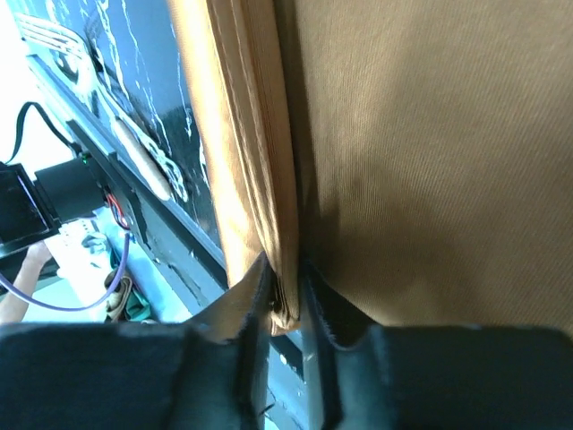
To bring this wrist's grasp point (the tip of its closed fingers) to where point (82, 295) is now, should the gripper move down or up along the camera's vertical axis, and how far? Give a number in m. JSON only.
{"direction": "down", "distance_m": 0.161}

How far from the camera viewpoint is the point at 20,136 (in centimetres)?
37.4

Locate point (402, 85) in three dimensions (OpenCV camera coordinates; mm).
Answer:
(26, -31, 81)

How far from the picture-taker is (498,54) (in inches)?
2.50

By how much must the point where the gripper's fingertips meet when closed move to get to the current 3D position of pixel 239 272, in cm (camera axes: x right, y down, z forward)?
(-2.3, 0.7, 2.0)

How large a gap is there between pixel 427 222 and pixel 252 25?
7.5 cm

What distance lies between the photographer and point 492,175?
7.4 cm

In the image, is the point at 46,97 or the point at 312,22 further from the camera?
the point at 46,97

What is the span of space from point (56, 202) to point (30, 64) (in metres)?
0.317

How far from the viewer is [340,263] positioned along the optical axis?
5.09 inches

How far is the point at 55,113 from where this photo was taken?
22.34 inches

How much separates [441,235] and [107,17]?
0.743 ft

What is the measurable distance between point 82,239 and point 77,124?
38.0cm

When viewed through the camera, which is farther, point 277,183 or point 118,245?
point 118,245

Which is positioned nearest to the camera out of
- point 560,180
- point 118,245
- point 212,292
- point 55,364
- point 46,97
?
point 55,364

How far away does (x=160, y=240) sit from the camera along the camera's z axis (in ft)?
1.131

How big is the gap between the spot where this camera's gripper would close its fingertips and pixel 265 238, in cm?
2.5

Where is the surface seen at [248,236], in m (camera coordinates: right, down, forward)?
(-0.018, 0.008, 0.150)

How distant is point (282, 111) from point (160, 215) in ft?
0.752

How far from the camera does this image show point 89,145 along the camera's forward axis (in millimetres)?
405

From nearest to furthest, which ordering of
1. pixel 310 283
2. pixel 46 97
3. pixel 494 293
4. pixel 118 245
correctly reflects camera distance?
pixel 494 293, pixel 310 283, pixel 46 97, pixel 118 245

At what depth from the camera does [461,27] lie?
0.066 meters

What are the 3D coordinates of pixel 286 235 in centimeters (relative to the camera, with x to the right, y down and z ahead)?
(-0.1, 0.6, 12.7)

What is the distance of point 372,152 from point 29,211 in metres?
0.383

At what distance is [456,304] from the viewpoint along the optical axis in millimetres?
96

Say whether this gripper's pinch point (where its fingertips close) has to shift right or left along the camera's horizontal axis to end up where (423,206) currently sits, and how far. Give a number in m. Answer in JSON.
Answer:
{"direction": "right", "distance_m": 0.036}

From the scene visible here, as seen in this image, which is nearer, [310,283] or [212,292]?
[310,283]
